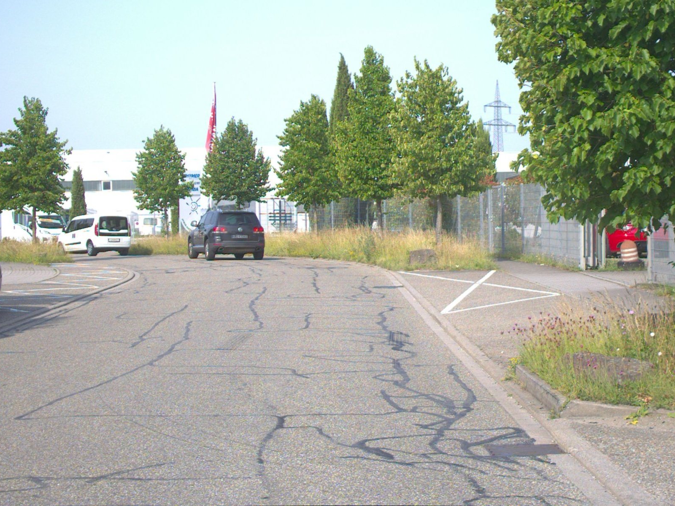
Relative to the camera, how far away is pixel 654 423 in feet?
33.4

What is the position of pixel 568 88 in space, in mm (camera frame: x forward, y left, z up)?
(11118, -1777, 1258)

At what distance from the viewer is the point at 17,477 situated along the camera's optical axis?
29.2 ft

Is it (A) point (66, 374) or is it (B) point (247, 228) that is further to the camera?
(B) point (247, 228)

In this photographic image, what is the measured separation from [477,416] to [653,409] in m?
1.78

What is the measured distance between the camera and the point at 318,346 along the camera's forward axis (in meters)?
17.6

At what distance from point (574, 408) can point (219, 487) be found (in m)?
3.35

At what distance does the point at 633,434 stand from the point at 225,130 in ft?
196

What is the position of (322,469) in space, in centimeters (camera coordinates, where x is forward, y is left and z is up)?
(914, 10, -136)

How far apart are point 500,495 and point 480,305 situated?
50.6 feet

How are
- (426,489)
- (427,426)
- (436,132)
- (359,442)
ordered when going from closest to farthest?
1. (426,489)
2. (359,442)
3. (427,426)
4. (436,132)

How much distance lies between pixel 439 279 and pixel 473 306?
26.8ft

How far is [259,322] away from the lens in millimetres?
21416

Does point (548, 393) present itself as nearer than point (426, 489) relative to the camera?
No

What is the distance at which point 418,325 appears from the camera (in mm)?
20857

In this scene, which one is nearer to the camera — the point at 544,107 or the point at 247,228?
the point at 544,107

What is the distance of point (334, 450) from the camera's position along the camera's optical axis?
9.92 meters

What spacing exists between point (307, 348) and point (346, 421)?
6.02 metres

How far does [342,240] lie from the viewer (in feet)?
160

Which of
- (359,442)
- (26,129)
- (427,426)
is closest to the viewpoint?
(359,442)

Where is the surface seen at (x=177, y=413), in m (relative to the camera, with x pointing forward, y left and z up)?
(11.74, 1.30, -1.29)

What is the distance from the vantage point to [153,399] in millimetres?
12596

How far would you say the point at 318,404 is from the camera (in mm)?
12230
